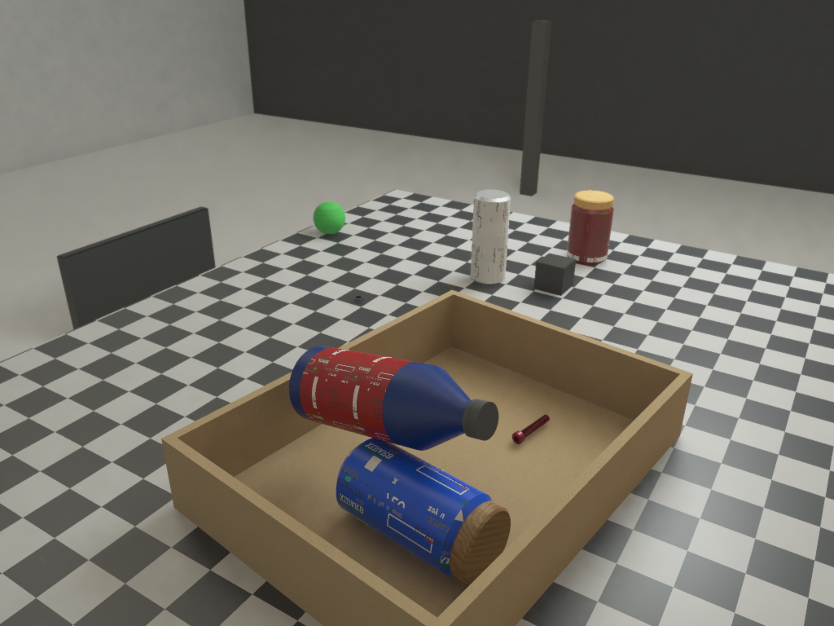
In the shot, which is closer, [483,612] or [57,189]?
[483,612]

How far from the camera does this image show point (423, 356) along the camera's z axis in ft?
2.806

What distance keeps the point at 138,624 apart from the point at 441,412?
0.890ft

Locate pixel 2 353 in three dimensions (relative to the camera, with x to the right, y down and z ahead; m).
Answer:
(-1.229, 0.119, 2.114)

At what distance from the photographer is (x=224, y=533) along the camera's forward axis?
583 millimetres

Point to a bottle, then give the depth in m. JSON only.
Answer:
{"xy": [387, 398], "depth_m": 0.565}

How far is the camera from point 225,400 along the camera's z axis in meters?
0.788

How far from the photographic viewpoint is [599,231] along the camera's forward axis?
3.661 ft

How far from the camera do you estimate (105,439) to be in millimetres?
723

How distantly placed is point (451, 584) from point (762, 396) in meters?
0.455

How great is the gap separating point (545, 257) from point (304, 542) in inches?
26.18

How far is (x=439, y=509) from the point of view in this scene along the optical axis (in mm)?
539

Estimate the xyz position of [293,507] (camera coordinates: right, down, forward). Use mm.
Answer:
(-109, 172, 632)

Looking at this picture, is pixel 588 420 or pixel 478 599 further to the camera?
pixel 588 420

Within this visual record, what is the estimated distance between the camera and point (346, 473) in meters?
0.588

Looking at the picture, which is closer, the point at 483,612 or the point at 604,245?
the point at 483,612

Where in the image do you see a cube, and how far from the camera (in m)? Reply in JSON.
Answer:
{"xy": [555, 274], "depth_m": 1.031}

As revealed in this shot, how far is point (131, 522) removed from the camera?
0.618 m

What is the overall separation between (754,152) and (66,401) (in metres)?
3.774
